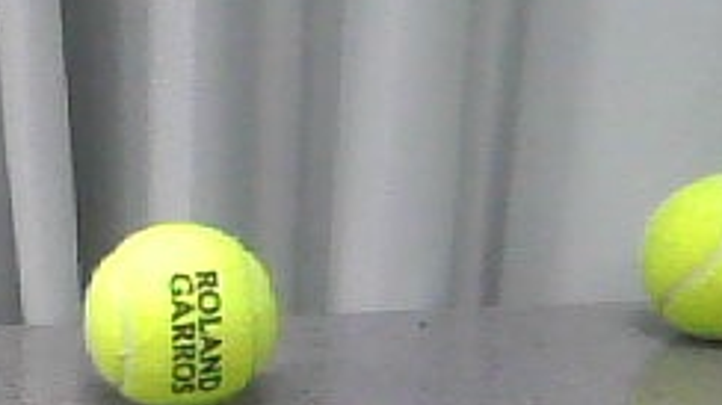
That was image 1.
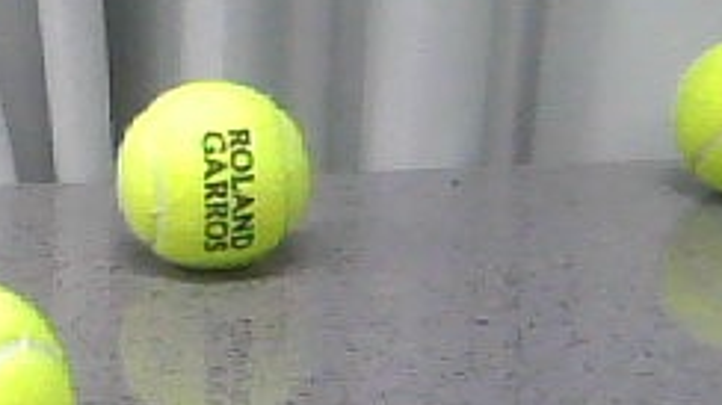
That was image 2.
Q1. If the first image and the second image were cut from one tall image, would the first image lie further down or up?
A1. up

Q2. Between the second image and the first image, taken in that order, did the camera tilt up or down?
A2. up

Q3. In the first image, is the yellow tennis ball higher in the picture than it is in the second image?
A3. no

